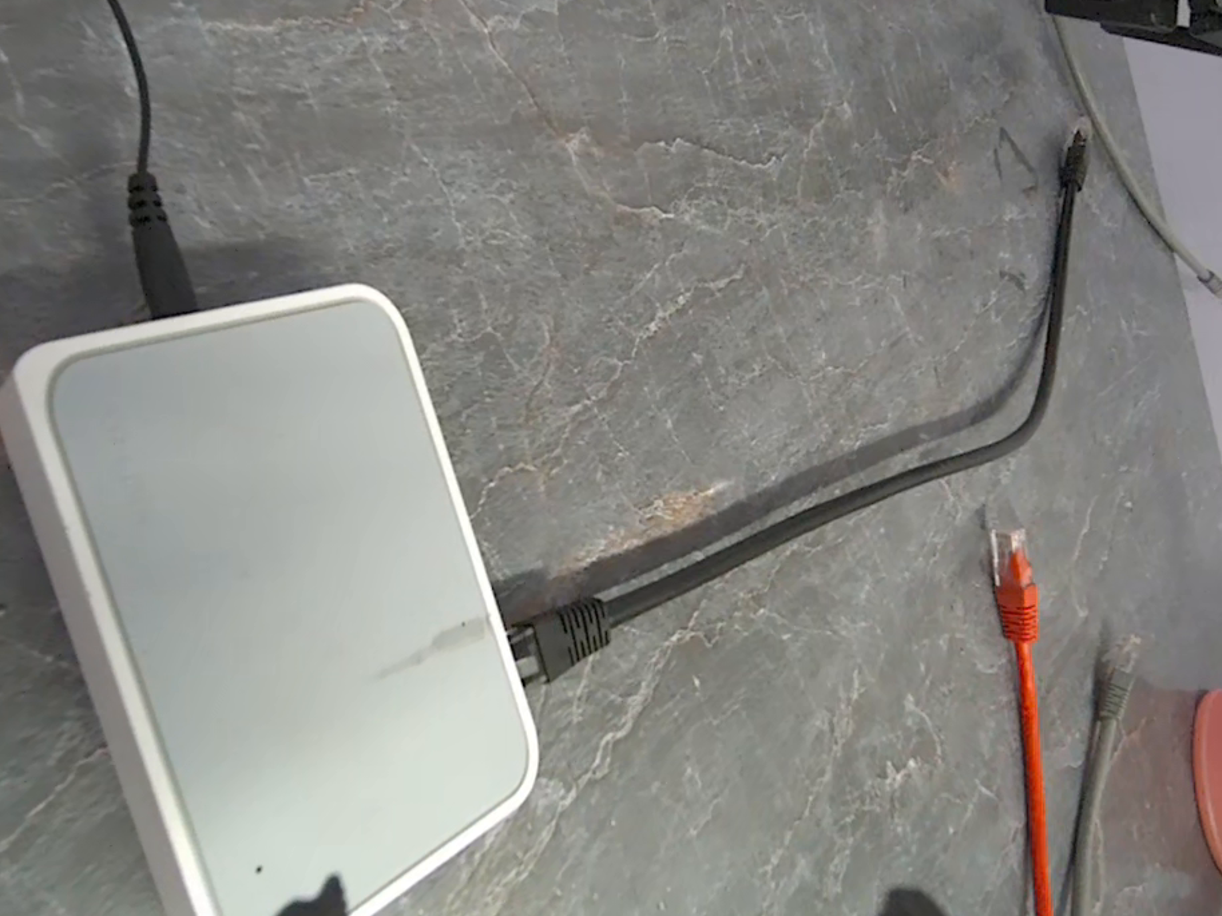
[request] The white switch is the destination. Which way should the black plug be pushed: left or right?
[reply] left
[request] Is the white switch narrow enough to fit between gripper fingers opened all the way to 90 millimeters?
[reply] Yes.
